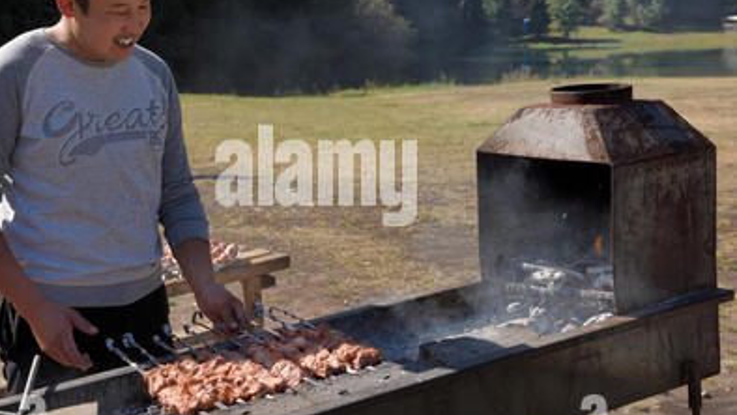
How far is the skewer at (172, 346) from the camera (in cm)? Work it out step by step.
Edge pixels: (152, 337), (190, 355)
Real span ≈ 13.9 cm
Span in pixels = √((190 - 152)² + (355 - 337)²) = 42 px
Focal length ≈ 850 px
Distance from the camera = focal length · real span / span in pixels = 850 · 13.9 / 42 = 281.3 cm
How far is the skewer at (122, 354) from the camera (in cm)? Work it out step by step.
Edge pixels: (105, 339), (142, 374)
Real span ≈ 15.7 cm
Span in pixels = √((142 - 105)² + (374 - 339)²) = 51 px
Distance from the camera = focal length · real span / span in pixels = 850 · 15.7 / 51 = 261.7 cm
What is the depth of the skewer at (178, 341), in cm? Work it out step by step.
Edge pixels: (156, 339), (196, 339)
Real span ≈ 14.0 cm
Span in pixels = 196 - 156 = 40 px
Distance from the camera = focal length · real span / span in pixels = 850 · 14.0 / 40 = 297.5 cm
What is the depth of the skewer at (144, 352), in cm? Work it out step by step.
Edge pixels: (123, 335), (155, 365)
Real span ≈ 13.8 cm
Span in pixels = √((155 - 123)² + (365 - 335)²) = 44 px
Distance from the camera = focal length · real span / span in pixels = 850 · 13.8 / 44 = 266.6 cm
